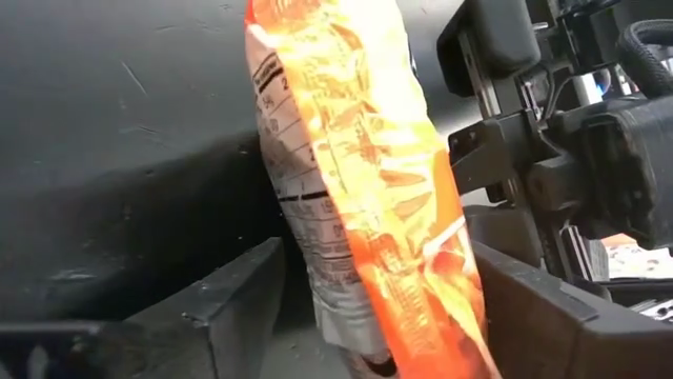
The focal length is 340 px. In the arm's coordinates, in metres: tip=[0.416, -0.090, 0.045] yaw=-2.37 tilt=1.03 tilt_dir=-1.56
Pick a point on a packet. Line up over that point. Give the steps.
Packet: at (353, 147)
Spot straight below the gripper: (281, 263)
Error right in the image: about -0.042 m, ignoring height (the point only appears right of the landing spot because of the viewpoint)
Error up in the image: about 0.013 m
Image right, in the arm's axes = (cos(yaw), sin(yaw)) = (cos(-2.37), sin(-2.37)) = (-0.717, -0.697)
Image up, in the arm's axes = (-sin(yaw), cos(yaw)) = (0.697, -0.717)
Move = error right * image right + error up * image up = -0.042 * (-0.717, -0.697) + 0.013 * (0.697, -0.717) = (0.039, 0.020) m
New position = tip + move = (0.416, -0.090) + (0.039, 0.020) = (0.455, -0.070) m
Length of the move = sqrt(0.039^2 + 0.020^2) = 0.044 m
Lined up already (within 0.02 m)? 0.044 >= 0.02, so no
